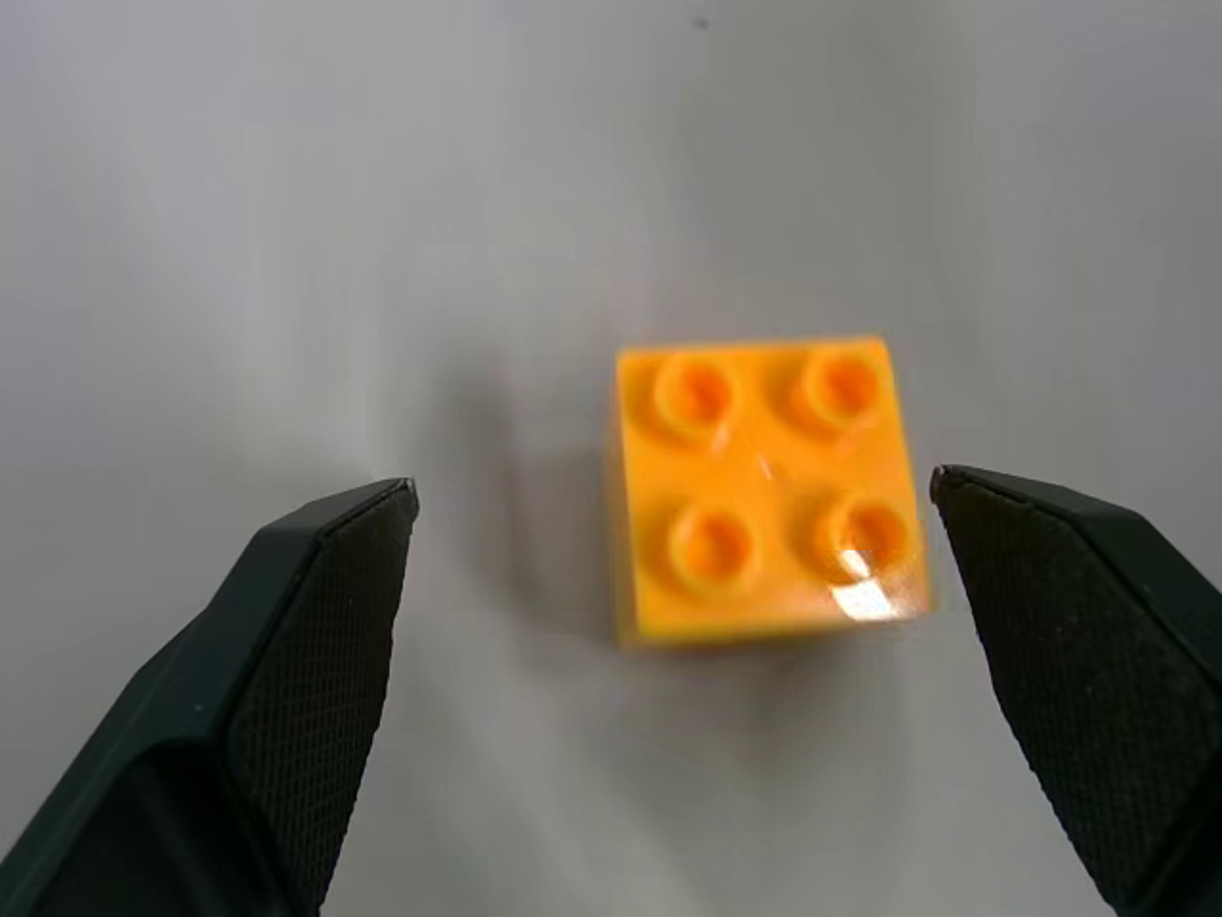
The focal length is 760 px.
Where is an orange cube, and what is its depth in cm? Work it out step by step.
Pixel: (764, 488)
Edges: (754, 343), (775, 636)
Apparent size = sqrt((775 - 754)^2 + (636 - 343)^2) = 294 px
Actual size ≈ 3.6 cm
Depth = focal length * actual size / apparent size = 760 * 3.6 / 294 = 9.3 cm
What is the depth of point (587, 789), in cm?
10.1
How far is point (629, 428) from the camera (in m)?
0.091
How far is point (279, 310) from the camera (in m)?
0.118
